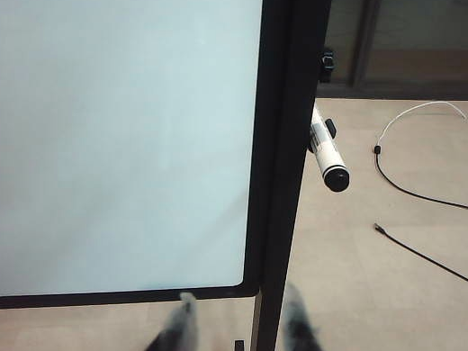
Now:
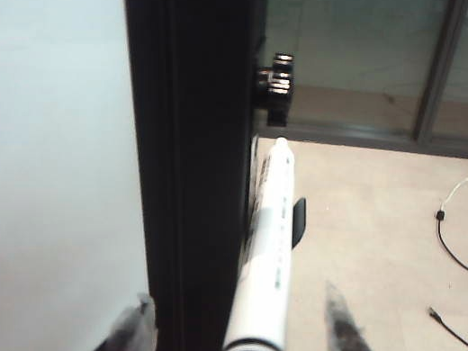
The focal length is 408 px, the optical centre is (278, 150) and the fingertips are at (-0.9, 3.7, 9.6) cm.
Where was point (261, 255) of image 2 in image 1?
[325, 140]
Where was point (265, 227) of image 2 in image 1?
[321, 130]
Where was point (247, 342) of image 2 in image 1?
[336, 166]
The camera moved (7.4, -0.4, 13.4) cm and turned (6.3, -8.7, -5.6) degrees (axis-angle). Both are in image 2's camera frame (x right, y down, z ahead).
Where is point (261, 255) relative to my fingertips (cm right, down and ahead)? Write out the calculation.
Match in image 1: (325, 140)
Lens distortion: small
Without the rotation = (325, 140) rotated by (-6.3, 8.7, 5.6) degrees = (388, 193)
Parallax in x = 388 - 261 = 127 px
Pixels from centre = 388 - 278 = 110 px
Depth = (focal length × move right - pixels from centre × move ahead) / parallax = (408 × 7.4 - 110 × 13.4) / 127 = (3019.2 - 1474) / 127 = 1545.2 / 127 = 12.2 cm
Right of the camera = (x - centre x) × depth / focal length = (261 - 278) × 12.2 / 408 = -0.5 cm
Down from the camera = (y - centre y) × depth / focal length = (255 - 150) × 12.2 / 408 = 3.1 cm
From the fingertips = (right, down, depth) - fingertips = (-0.5, 3.1, 12.2) - (-0.9, 3.7, 9.6) = (0.4, -0.6, 2.6) cm
Would the fingertips close on that exact spot? no
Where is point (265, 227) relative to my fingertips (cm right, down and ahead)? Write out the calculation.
Match in image 1: (321, 130)
Lens distortion: small
Without the rotation = (321, 130) rotated by (-6.3, 8.7, 5.6) degrees = (385, 183)
Parallax in x = 385 - 265 = 120 px
Pixels from centre = 385 - 278 = 107 px
Depth = (focal length × move right - pixels from centre × move ahead) / parallax = (408 × 7.4 - 107 × 13.4) / 120 = (3019.2 - 1433.8) / 120 = 1585.4 / 120 = 13.2 cm
Right of the camera = (x - centre x) × depth / focal length = (265 - 278) × 13.2 / 408 = -0.4 cm
Down from the camera = (y - centre y) × depth / focal length = (227 - 150) × 13.2 / 408 = 2.5 cm
From the fingertips = (right, down, depth) - fingertips = (-0.4, 2.5, 13.2) - (-0.9, 3.7, 9.6) = (0.5, -1.2, 3.6) cm
Would the fingertips close on that exact spot? no
